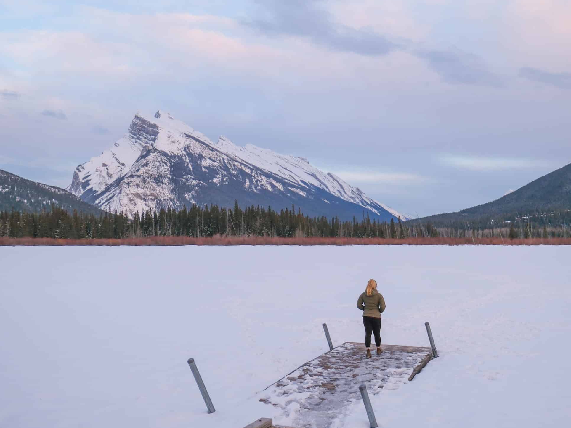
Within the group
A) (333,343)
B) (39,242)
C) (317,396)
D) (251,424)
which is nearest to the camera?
(251,424)

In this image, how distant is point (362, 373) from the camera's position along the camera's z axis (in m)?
12.1

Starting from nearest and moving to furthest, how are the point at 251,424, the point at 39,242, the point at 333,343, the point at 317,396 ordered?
the point at 251,424 → the point at 317,396 → the point at 333,343 → the point at 39,242

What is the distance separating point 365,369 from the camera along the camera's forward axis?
1245 cm

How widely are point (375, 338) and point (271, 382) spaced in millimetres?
3099

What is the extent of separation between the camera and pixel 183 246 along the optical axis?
6244cm

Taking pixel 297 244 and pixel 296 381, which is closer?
pixel 296 381

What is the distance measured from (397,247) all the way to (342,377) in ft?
175

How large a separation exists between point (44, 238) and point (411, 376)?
6207cm

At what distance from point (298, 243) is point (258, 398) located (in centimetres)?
5922

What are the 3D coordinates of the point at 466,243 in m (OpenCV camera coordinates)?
(23.84, 3.91, 68.68)

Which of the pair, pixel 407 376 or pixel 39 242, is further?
pixel 39 242

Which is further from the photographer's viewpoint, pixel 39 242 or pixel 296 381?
pixel 39 242

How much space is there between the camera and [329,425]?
29.9ft

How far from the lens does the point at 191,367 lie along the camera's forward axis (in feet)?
33.5

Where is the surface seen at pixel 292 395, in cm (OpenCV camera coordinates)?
(15, 367, 1074)

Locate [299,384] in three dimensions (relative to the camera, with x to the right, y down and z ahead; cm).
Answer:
(31, 367, 1141)

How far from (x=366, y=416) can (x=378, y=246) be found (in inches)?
2209

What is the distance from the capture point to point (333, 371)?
12334 mm

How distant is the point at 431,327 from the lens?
1782 cm

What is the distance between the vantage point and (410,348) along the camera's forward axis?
14466 mm

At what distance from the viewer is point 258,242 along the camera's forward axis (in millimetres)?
67457

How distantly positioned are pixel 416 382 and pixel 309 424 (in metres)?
3.52
